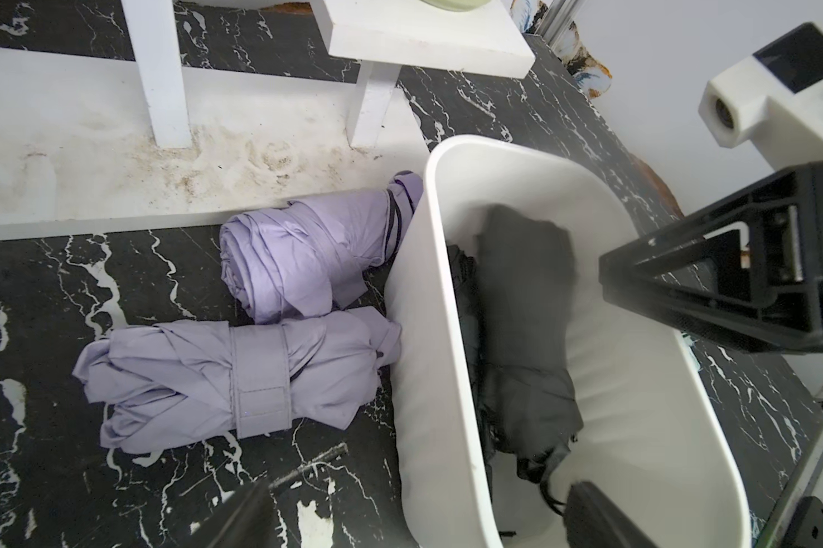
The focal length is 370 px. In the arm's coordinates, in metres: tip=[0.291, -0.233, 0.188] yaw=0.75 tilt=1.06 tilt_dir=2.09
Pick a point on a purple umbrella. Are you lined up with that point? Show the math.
Purple umbrella: at (193, 380)
Going straight down, the gripper lands at: (316, 518)
Error right in the picture: about -0.079 m
Error up in the picture: about 0.056 m
Picture right, in the arm's axes = (cos(yaw), sin(yaw)) = (cos(0.75), sin(0.75)) = (0.732, 0.682)
Picture up, in the arm's axes = (-sin(yaw), cos(yaw)) = (-0.682, 0.732)
Move = error right * picture right + error up * picture up = -0.079 * (0.732, 0.682) + 0.056 * (-0.682, 0.732) = (-0.096, -0.013) m
Target = tip + move = (0.291, -0.233) + (-0.096, -0.013) = (0.195, -0.246) m
Length of the move = sqrt((-0.096)^2 + (-0.013)^2) = 0.097 m
Lined up (within 0.02 m)? 0.097 >= 0.02, so no
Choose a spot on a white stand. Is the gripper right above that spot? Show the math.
White stand: at (163, 77)
Going straight down, the gripper lands at: (316, 518)
Error right in the picture: about -0.143 m
Error up in the picture: about 0.232 m
Picture right, in the arm's axes = (cos(yaw), sin(yaw)) = (cos(0.75), sin(0.75)) = (0.732, 0.682)
Picture up, in the arm's axes = (-sin(yaw), cos(yaw)) = (-0.682, 0.732)
Move = error right * picture right + error up * picture up = -0.143 * (0.732, 0.682) + 0.232 * (-0.682, 0.732) = (-0.263, 0.072) m
Target = tip + move = (0.291, -0.233) + (-0.263, 0.072) = (0.028, -0.161) m
Length of the move = sqrt((-0.263)^2 + 0.072^2) = 0.273 m
Lined up (within 0.02 m)? 0.273 >= 0.02, so no
